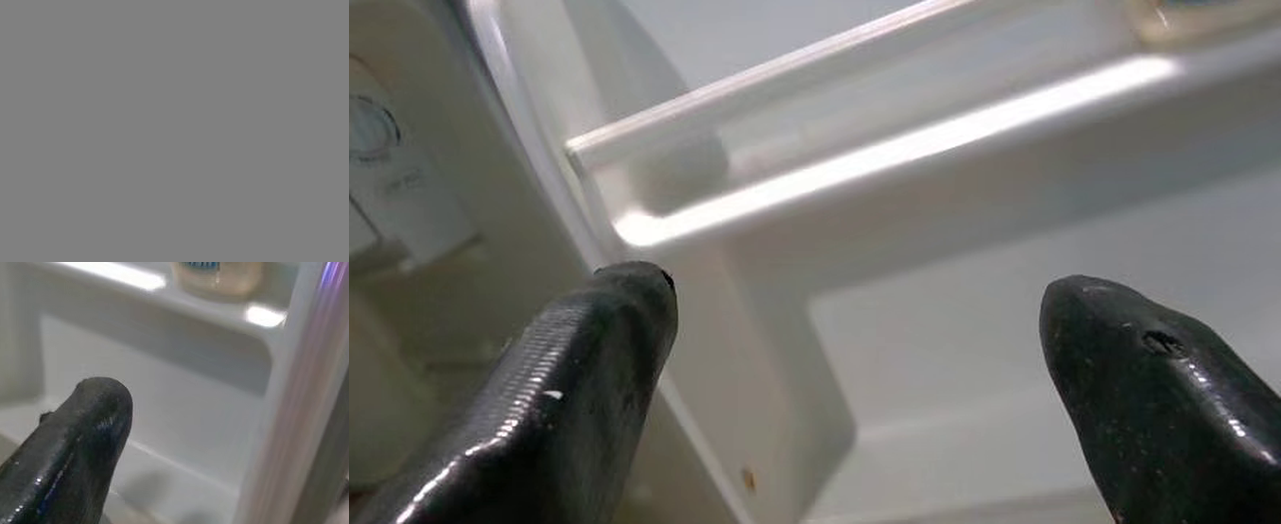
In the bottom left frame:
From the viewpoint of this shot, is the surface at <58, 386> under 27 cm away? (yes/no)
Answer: no
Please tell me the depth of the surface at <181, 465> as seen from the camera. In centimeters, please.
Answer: 37.3 cm
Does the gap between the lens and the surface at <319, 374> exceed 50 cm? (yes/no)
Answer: no
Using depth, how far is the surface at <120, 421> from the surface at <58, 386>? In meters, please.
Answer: 0.369 m
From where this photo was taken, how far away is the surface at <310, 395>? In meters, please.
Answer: 0.224 m
